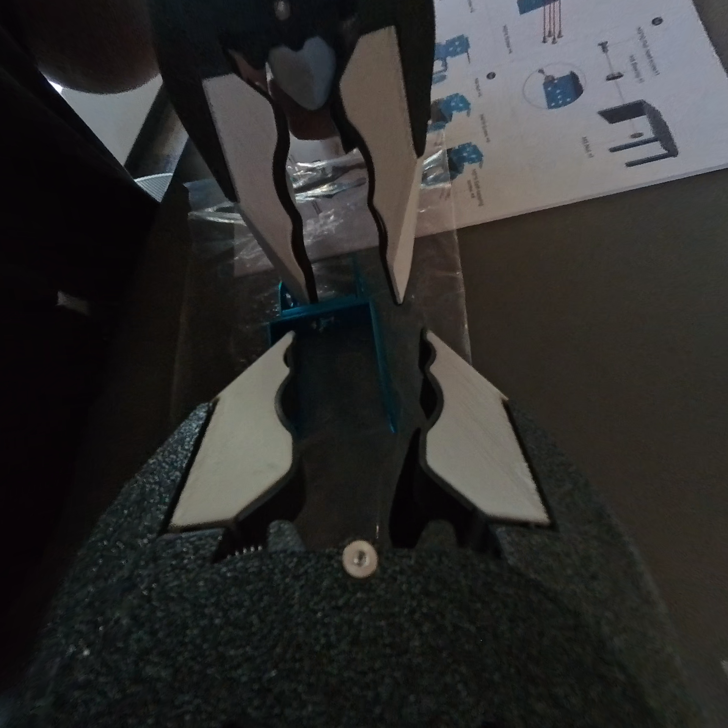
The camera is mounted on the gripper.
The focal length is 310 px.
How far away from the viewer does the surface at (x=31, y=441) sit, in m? Approximately 0.166 m.
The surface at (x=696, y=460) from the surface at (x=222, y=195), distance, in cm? Roughly 30.2 cm in a straight line.
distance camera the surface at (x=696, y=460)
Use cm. That's 12.7 cm.
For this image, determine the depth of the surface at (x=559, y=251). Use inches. Its depth is about 6.3 in.
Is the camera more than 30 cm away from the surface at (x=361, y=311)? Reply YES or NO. NO
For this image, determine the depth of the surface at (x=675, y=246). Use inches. About 5.8 in from the camera.
